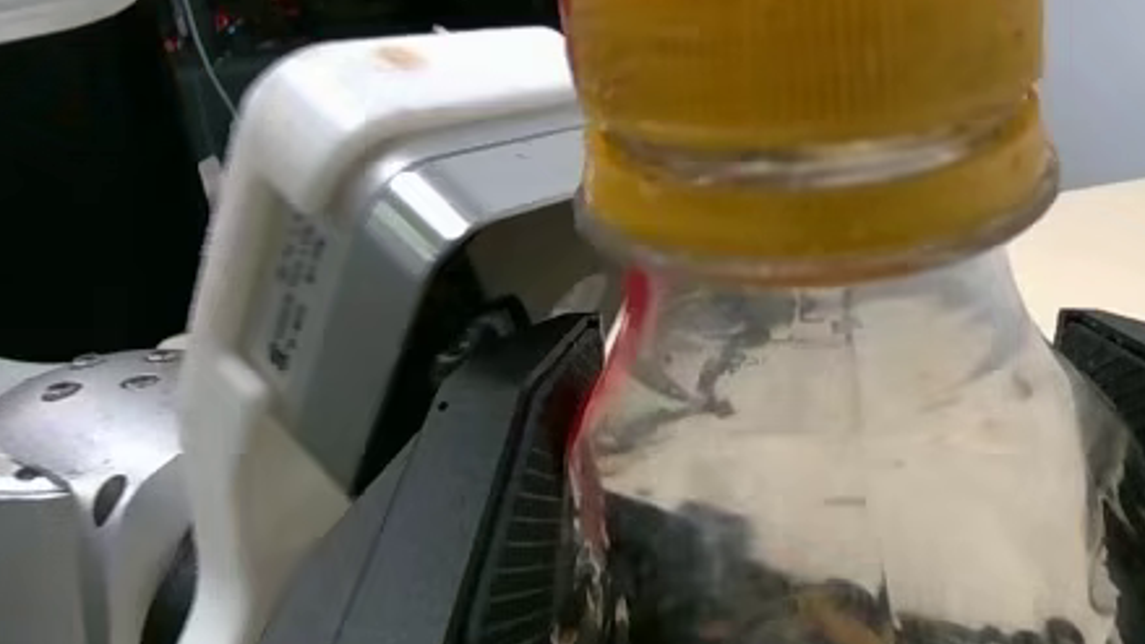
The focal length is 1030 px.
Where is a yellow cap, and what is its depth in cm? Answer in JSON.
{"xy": [807, 43], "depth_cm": 6.1}
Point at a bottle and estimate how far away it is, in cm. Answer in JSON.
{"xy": [854, 87], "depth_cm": 6.1}
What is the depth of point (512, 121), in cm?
10.9
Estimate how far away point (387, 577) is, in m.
0.064
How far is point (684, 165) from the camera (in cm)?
6.6
